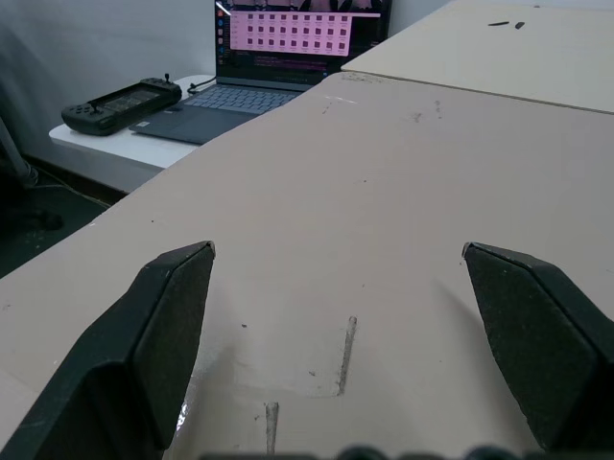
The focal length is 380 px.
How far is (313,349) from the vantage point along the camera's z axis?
0.110 m

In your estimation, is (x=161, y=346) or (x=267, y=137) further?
(x=267, y=137)

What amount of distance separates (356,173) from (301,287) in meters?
0.081

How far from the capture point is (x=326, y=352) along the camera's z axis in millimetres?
109

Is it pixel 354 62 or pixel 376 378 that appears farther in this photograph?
pixel 354 62

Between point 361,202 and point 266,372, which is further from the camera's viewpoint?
point 361,202

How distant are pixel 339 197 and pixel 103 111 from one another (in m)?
0.637

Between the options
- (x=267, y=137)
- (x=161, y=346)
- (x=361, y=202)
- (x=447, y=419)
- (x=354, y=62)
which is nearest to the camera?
(x=161, y=346)

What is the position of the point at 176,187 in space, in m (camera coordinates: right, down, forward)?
(-0.062, -0.021, 0.180)

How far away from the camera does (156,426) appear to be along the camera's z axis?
6.5cm

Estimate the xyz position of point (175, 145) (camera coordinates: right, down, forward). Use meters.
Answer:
(-0.212, -0.137, 0.608)

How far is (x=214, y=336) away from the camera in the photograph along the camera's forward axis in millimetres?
113

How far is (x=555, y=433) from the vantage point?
0.219 feet

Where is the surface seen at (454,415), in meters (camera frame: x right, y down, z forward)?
(0.036, 0.046, 0.093)

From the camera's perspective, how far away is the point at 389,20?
2.188 ft

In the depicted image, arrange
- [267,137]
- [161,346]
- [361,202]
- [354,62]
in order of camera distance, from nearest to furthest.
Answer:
[161,346] < [361,202] < [267,137] < [354,62]

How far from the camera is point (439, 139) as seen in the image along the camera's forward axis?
0.220 m

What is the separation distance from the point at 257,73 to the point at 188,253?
2.556ft

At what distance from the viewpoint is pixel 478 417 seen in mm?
92

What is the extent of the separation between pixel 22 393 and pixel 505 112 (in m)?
0.286

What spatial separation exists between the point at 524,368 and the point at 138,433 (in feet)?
0.244

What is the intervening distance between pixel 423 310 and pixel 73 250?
5.08 inches

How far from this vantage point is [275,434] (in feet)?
0.299
